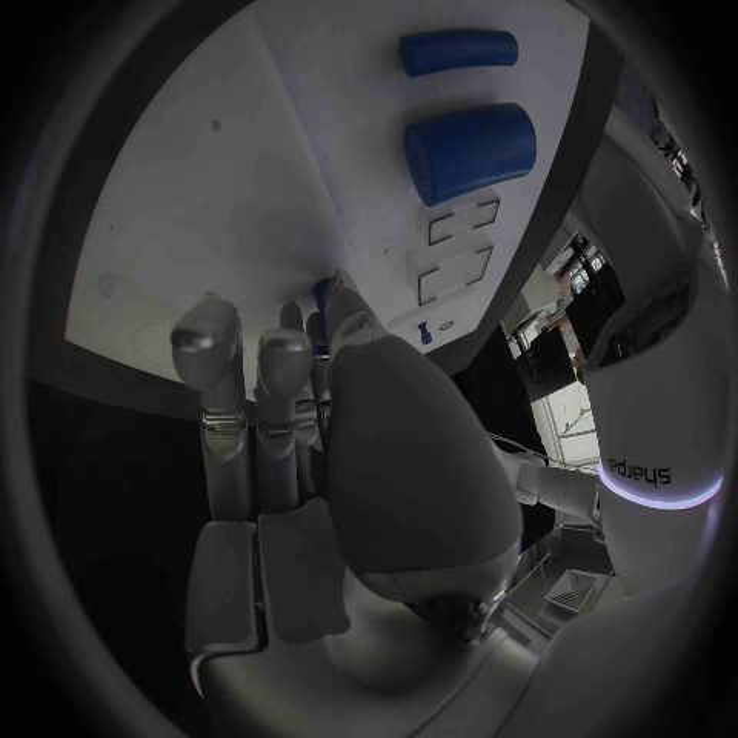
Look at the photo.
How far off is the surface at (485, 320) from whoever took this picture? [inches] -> 12.9
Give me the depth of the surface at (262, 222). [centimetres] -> 7.8
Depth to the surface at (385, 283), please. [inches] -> 6.6
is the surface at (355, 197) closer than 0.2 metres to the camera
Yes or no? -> Yes.
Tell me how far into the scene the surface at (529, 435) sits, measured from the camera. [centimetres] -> 108.9
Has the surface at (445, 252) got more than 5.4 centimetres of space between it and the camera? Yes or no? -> Yes.
